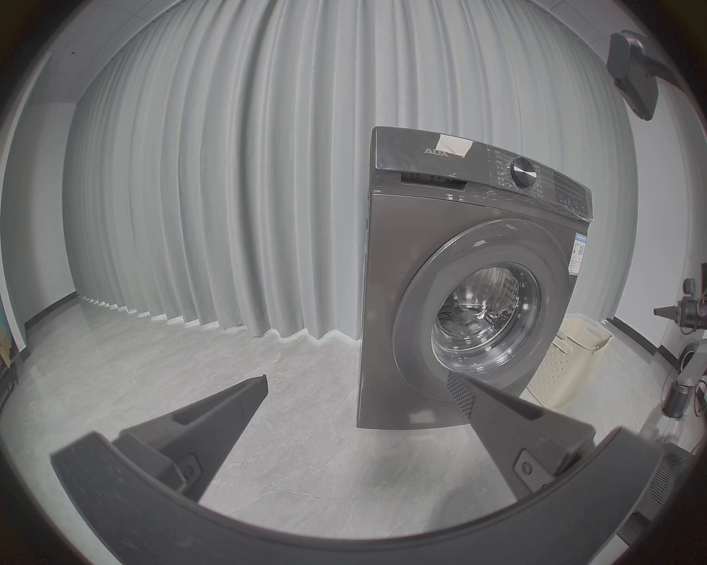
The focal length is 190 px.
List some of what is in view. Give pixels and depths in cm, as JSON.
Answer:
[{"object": "pleated white curtain", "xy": [220, 184], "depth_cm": 78.0}]

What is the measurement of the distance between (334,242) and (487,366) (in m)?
0.757

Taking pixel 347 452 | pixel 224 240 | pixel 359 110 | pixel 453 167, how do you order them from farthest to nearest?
pixel 224 240 > pixel 359 110 > pixel 347 452 > pixel 453 167

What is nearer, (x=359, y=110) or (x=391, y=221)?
(x=391, y=221)

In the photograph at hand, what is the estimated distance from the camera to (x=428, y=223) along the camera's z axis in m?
0.320

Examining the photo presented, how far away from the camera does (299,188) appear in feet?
2.558

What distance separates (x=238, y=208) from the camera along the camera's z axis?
2.546 feet

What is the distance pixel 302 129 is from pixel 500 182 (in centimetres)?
79.6

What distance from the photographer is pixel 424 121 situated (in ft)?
2.199

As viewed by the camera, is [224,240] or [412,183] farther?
[224,240]

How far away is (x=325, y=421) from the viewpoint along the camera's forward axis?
58.8 cm

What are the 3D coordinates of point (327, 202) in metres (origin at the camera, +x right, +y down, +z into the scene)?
(-0.112, -0.361, 0.824)

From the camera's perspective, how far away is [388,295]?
37.5 cm

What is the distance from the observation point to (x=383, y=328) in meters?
0.402

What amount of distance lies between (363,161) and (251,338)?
1.083m

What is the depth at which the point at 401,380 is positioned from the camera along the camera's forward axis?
1.494 ft

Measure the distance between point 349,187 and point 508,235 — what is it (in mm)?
640

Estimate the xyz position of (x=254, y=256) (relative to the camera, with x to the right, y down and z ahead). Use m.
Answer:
(-0.501, -0.128, 0.905)
